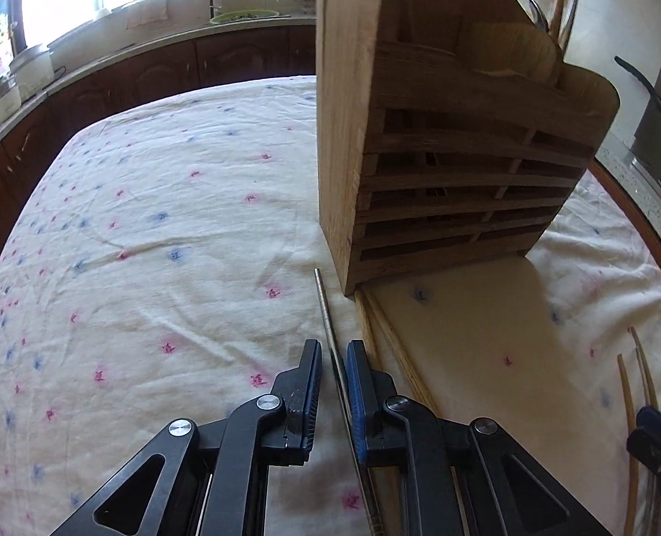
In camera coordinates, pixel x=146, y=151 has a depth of 0.225 m.
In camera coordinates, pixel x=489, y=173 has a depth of 0.098 m.
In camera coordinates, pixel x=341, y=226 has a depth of 0.124 m.
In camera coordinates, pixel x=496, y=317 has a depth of 0.141 m.
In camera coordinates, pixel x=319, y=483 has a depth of 0.090 m.
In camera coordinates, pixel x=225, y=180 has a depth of 0.195 m.
